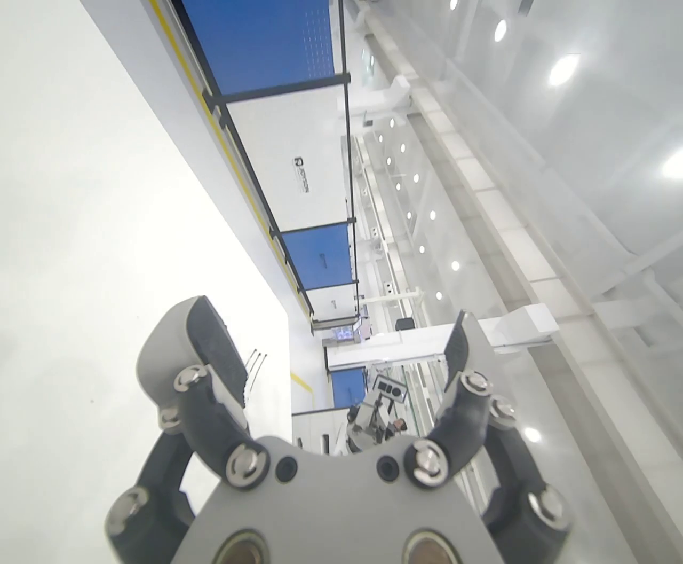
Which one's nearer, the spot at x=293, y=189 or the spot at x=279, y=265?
spot at x=293, y=189
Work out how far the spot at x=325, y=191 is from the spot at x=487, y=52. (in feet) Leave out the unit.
10.0
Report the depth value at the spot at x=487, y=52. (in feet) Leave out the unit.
9.5
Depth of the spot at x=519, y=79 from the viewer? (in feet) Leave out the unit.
8.4
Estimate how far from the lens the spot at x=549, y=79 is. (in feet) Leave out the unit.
7.4
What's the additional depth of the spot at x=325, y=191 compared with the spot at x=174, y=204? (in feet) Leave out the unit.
5.3
